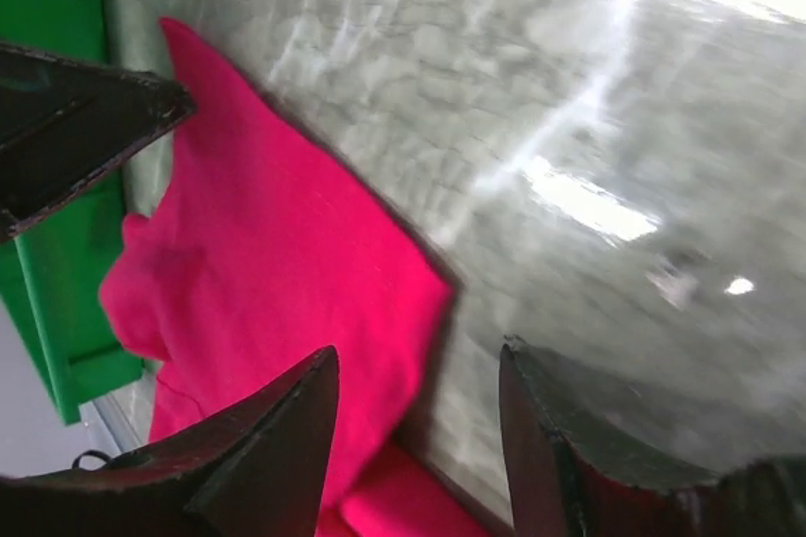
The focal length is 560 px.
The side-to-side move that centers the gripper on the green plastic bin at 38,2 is 19 cm left.
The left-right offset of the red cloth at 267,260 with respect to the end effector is 6 cm left.
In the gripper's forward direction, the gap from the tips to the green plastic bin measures 20 cm.
